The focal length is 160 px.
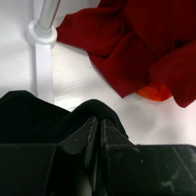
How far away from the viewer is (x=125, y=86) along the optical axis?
0.393 m

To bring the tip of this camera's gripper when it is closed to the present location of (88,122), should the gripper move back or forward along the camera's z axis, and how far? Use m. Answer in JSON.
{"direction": "back", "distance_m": 0.032}

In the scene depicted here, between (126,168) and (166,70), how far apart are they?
29.4cm

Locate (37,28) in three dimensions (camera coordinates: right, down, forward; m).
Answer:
(-0.117, -0.134, 0.314)

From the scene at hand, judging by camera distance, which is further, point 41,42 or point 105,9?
point 105,9

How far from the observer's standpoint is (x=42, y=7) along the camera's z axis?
276 mm

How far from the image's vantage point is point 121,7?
0.392 metres

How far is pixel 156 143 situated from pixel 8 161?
1.374 ft

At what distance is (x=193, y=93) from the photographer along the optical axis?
0.294 m

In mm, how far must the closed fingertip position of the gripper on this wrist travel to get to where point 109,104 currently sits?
226

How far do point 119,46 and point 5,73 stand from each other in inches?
9.88

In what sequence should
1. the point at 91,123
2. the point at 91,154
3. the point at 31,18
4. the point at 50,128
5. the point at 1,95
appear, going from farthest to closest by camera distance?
1. the point at 31,18
2. the point at 1,95
3. the point at 50,128
4. the point at 91,123
5. the point at 91,154

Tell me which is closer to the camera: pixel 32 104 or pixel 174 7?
pixel 32 104

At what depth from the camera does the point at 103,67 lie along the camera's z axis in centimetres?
37.8

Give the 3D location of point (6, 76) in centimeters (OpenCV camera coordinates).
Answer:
(-16.5, -3.9, 29.6)

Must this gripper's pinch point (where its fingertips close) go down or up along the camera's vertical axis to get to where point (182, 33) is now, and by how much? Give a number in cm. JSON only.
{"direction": "up", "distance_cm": 13.8}

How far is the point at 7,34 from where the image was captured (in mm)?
320

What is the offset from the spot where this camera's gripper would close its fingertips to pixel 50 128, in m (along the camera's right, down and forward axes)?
(-0.072, 0.026, 0.092)

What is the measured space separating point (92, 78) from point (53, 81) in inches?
3.61

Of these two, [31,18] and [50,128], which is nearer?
[50,128]

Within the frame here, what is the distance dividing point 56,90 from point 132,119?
192 mm

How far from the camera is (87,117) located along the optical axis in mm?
150

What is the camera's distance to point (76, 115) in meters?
0.156

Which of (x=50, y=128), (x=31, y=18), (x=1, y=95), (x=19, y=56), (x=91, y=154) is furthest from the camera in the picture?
(x=31, y=18)

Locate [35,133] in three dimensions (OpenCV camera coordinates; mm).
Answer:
(-89, 51, 233)

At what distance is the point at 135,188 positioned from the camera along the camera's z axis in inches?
1.10

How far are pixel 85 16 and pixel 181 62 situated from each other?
0.754 feet
